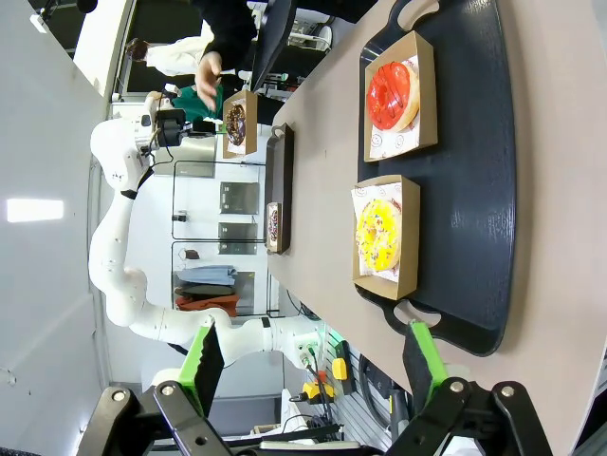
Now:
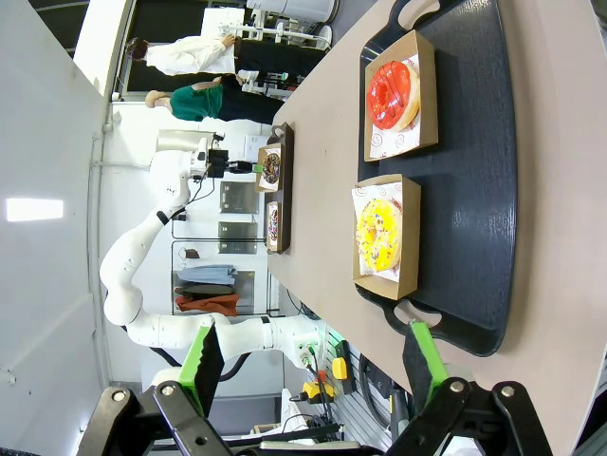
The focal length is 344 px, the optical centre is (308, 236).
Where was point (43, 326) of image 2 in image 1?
[43, 326]
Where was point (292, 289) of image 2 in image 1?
[292, 289]
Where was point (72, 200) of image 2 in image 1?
[72, 201]
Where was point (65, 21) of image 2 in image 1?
[66, 22]
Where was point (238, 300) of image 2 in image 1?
[238, 301]
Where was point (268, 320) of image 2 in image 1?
[268, 321]
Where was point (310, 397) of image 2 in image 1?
[310, 397]
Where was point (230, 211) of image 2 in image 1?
[231, 212]
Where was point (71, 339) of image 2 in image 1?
[71, 340]
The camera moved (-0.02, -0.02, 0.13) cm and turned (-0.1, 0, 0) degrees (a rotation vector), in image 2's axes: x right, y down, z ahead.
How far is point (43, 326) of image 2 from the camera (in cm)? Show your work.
Match in image 1: (43, 326)
Lens distortion: too large to triangulate
Depth ≈ 221.9 cm
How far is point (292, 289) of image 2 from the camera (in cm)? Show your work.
Match in image 1: (292, 289)
Lens distortion: small
With the camera's turn undone = (292, 289) rotated by (0.1, 0, 0) degrees = (292, 288)
Shift in y = 288 − 289 = -1 px, too small to triangulate
Depth ≈ 93.8 cm
